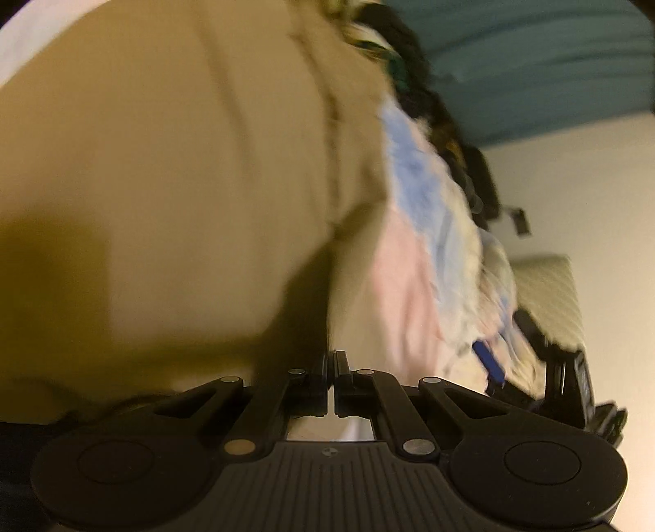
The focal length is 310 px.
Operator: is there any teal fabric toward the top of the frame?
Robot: yes, at the top right
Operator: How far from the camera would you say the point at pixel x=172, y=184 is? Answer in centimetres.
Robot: 13.3 centimeters
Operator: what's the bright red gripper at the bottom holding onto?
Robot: the gripper is black, not red
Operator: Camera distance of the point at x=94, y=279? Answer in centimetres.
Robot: 10.2 centimeters
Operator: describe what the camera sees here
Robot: A black gripper is up against a large piece of tan fabric, with pastel-colored bedding, a pale wall and what looks like another black robotic device behind it.
